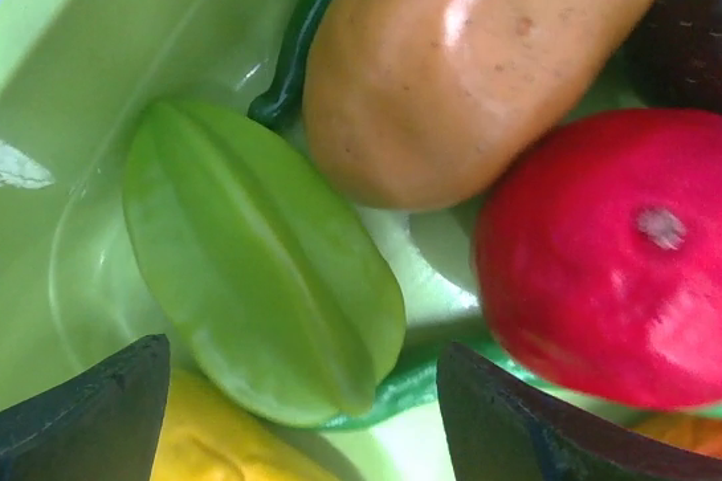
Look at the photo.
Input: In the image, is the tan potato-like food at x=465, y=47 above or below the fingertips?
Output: above
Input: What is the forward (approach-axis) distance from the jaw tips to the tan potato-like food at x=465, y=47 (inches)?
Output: 0.7 inches
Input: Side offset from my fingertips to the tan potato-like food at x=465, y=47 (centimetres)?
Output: right 3.1 centimetres
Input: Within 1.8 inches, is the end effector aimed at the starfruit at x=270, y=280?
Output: yes
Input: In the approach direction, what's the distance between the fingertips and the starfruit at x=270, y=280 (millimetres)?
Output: 8 millimetres
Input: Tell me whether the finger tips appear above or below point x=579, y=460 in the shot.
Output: above
